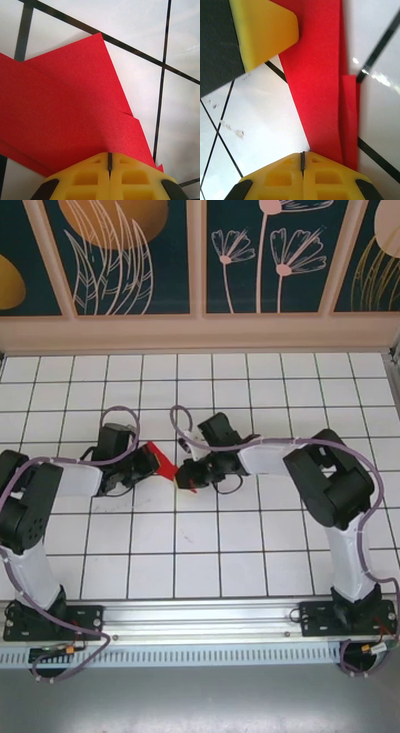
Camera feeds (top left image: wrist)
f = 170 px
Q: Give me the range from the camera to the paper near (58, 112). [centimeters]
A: Approximately 7.8 cm.
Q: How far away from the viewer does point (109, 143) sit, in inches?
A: That's 3.7 in.
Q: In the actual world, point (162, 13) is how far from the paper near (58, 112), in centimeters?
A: Looks like 11.3 cm.
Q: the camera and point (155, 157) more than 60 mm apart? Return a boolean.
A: true
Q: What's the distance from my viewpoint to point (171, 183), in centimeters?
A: Roughly 5.9 cm from the viewpoint.
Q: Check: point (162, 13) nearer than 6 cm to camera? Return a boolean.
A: false
